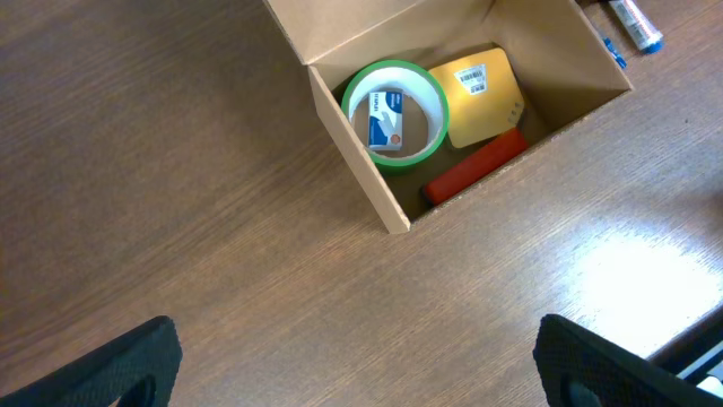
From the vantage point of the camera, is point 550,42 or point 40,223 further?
point 40,223

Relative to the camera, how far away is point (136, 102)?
347 millimetres

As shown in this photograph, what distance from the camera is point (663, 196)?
1.156 feet

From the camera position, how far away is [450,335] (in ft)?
1.095

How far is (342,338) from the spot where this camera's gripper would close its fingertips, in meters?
0.252

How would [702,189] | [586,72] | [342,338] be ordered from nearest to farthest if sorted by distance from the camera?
[586,72]
[342,338]
[702,189]

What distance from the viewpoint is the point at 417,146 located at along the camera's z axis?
345mm

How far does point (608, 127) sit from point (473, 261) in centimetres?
19.0

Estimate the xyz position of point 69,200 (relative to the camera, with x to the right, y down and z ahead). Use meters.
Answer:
(-0.271, -0.003, 0.336)

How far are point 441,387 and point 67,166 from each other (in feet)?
1.314

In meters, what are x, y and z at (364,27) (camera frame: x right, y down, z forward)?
(0.002, -0.123, 0.255)

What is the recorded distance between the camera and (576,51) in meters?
0.278

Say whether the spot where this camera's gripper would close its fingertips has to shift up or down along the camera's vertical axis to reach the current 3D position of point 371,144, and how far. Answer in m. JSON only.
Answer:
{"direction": "up", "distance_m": 0.088}

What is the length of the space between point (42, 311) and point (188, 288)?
13.1 cm

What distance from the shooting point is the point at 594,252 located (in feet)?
1.132

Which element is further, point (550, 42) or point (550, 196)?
point (550, 196)

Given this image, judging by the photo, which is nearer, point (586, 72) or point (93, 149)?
point (586, 72)

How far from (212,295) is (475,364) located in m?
0.246

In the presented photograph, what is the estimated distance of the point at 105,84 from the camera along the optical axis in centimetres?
34.8

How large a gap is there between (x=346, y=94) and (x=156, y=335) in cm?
24.6

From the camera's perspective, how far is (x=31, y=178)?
13.27 inches

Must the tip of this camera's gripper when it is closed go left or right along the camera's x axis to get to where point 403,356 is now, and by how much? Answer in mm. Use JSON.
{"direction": "right", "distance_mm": 39}

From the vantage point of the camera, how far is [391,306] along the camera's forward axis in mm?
335

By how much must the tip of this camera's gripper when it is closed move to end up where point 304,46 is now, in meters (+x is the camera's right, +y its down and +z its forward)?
(-0.038, -0.141, 0.155)

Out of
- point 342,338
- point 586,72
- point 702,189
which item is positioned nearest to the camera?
point 586,72

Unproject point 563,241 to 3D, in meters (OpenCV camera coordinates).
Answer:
(0.190, 0.035, 0.345)

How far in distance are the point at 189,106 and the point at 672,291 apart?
1.613ft
